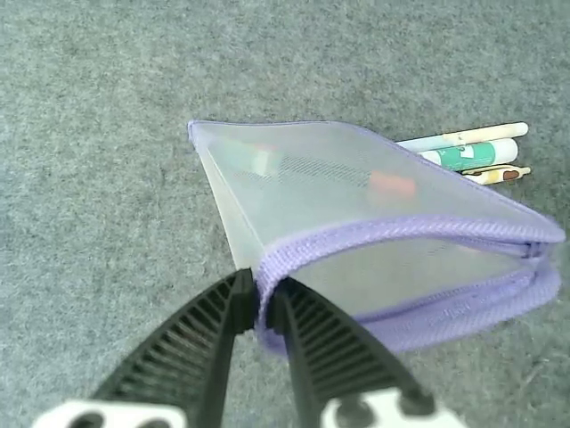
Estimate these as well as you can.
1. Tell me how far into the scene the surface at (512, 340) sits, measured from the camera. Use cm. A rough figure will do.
Somewhere near 32 cm.
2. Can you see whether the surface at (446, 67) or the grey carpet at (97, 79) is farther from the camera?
the surface at (446, 67)
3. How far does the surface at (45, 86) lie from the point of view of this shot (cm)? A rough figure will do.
Approximately 29 cm.
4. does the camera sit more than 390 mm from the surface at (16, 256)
no
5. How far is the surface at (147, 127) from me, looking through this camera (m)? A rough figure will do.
It's roughly 0.30 m from the lens.
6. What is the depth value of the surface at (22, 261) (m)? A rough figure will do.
Somewhere near 0.27 m.
